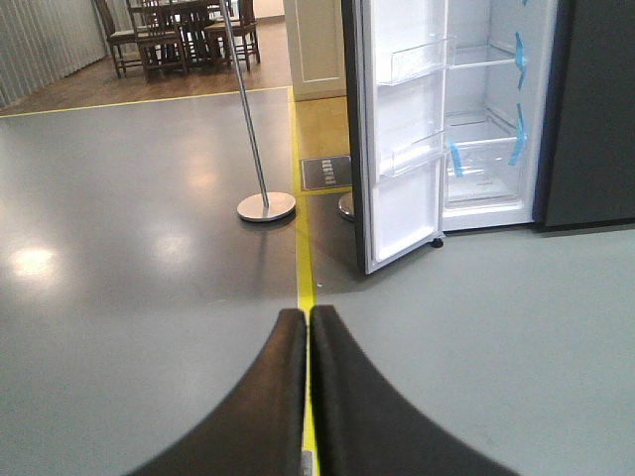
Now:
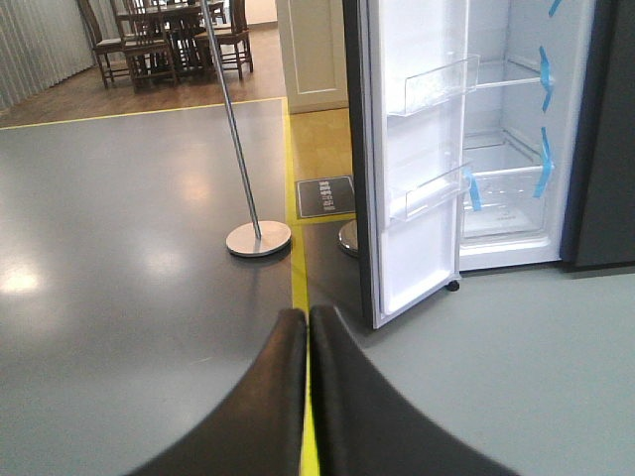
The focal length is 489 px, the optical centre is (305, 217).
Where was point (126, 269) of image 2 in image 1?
[147, 232]
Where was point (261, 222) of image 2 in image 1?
[269, 193]
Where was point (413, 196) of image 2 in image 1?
[400, 158]
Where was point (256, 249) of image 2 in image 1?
[264, 215]
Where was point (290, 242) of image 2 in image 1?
[294, 209]
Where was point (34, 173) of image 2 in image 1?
[56, 153]
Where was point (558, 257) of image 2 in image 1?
[530, 219]
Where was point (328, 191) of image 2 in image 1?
[330, 168]
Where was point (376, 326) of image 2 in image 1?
[368, 272]
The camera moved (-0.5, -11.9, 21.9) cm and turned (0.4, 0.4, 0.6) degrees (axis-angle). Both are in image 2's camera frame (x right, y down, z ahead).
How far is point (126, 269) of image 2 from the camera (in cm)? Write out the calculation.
In image 1: (147, 232)
Lens distortion: small
Corrected for the turn = (147, 232) rotated by (-0.4, -0.4, -0.6) degrees = (143, 237)
Shift in y = 237 − 269 = -32 px
Pixels from centre = 237 − 217 = 20 px
Depth = (focal length × move down − pixels from centre × move ahead) / shift = (489 × (-11.9) − 20 × 21.9) / (-32) = (-5819.1 − 438) / (-32) = -6257.1 / (-32) = 195.5 cm
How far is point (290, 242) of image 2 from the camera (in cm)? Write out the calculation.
In image 1: (294, 209)
Lens distortion: small
Corrected for the turn = (294, 209) rotated by (-0.4, -0.4, -0.6) degrees = (291, 213)
Shift in y = 213 − 242 = -29 px
Pixels from centre = 213 − 217 = -4 px
Depth = (focal length × move down − pixels from centre × move ahead) / shift = (489 × (-11.9) − (-4) × 21.9) / (-29) = (-5819.1 − (-87.6)) / (-29) = -5731.5 / (-29) = 197.6 cm
